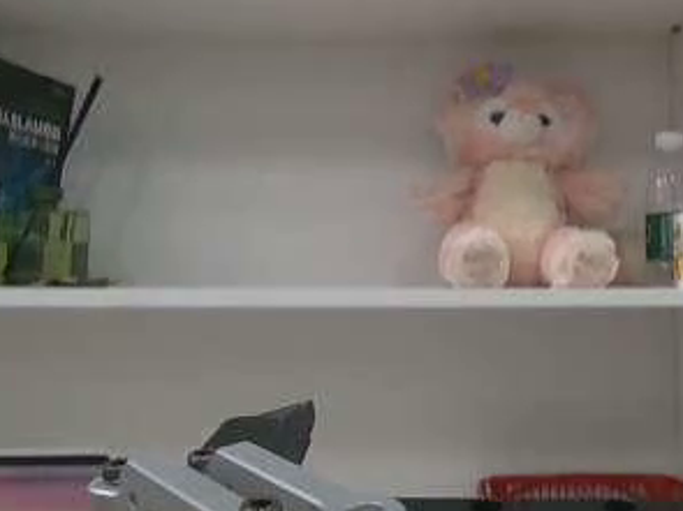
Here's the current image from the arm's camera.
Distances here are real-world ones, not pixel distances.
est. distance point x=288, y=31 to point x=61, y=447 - 23 in
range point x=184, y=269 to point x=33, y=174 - 8 in
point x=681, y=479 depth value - 42 in
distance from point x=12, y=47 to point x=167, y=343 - 17 in
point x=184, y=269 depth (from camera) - 47 in
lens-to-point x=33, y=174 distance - 45 in
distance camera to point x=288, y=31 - 45 in
